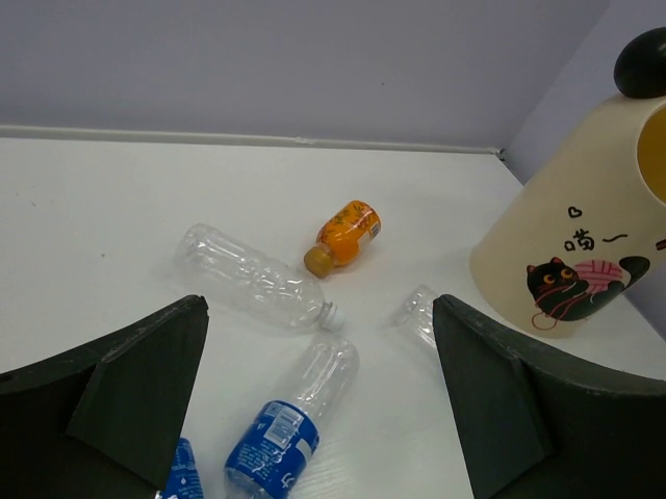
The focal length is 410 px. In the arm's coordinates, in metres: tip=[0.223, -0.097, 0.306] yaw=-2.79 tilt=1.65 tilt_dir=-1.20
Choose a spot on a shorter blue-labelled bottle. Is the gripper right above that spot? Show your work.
Shorter blue-labelled bottle: at (264, 467)
Going straight down, the gripper lands at: (238, 488)
Offset right in the picture ≈ 0.017 m
Offset up in the picture ≈ 0.012 m
Picture right, in the arm's axes = (cos(yaw), sin(yaw)) = (cos(-2.79), sin(-2.79)) = (-0.939, -0.344)
Picture up, in the arm's axes = (-sin(yaw), cos(yaw)) = (0.344, -0.939)
Move = offset right · picture right + offset up · picture up = 0.017 · (-0.939, -0.344) + 0.012 · (0.344, -0.939) = (-0.012, -0.017) m
New position = tip + move = (0.223, -0.097) + (-0.012, -0.017) = (0.211, -0.114) m
Distance to move = √((-0.012)² + (-0.017)²) = 0.021 m
Lined up (within 0.02 m)? 0.021 ≥ 0.02, so no
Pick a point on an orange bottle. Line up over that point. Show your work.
Orange bottle: at (343, 236)
Going straight down, the gripper lands at: (238, 488)
Offset right in the picture ≈ 0.089 m
Offset up in the picture ≈ 0.300 m
Picture right, in the arm's axes = (cos(yaw), sin(yaw)) = (cos(-2.79), sin(-2.79)) = (-0.939, -0.344)
Picture up, in the arm's axes = (-sin(yaw), cos(yaw)) = (0.344, -0.939)
Move = offset right · picture right + offset up · picture up = 0.089 · (-0.939, -0.344) + 0.300 · (0.344, -0.939) = (0.020, -0.312) m
New position = tip + move = (0.223, -0.097) + (0.020, -0.312) = (0.243, -0.409) m
Distance to move = √(0.020² + (-0.312)²) = 0.313 m
Lined up to begin with (within 0.02 m)? 0.313 ≥ 0.02, so no
